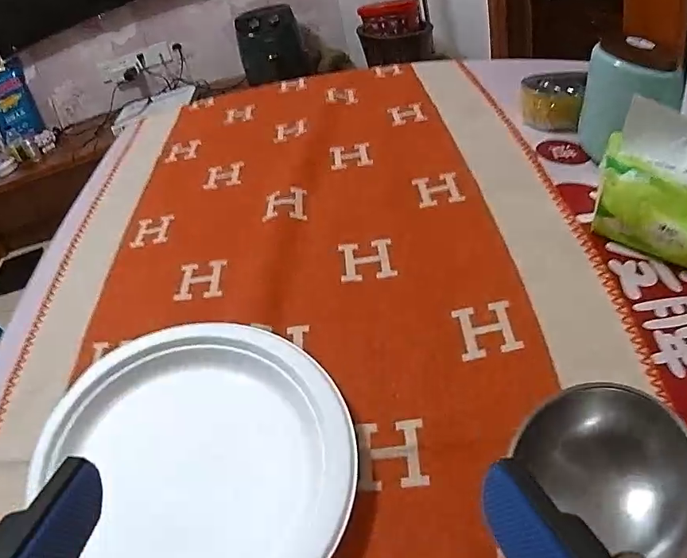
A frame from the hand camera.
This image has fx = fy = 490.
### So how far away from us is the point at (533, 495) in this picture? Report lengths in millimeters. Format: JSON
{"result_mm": 93}

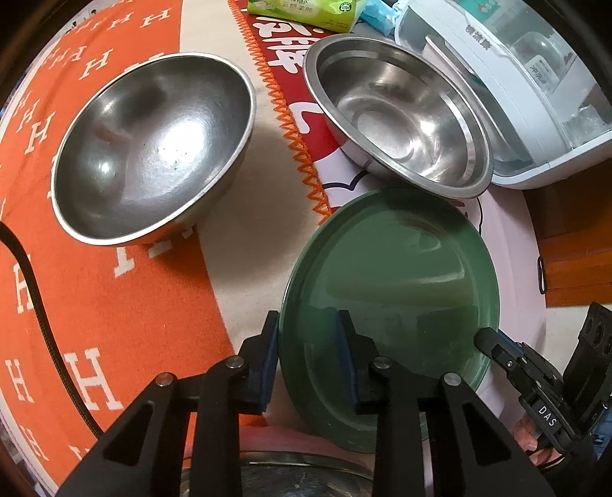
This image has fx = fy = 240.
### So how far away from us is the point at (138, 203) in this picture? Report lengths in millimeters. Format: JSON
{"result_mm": 97}

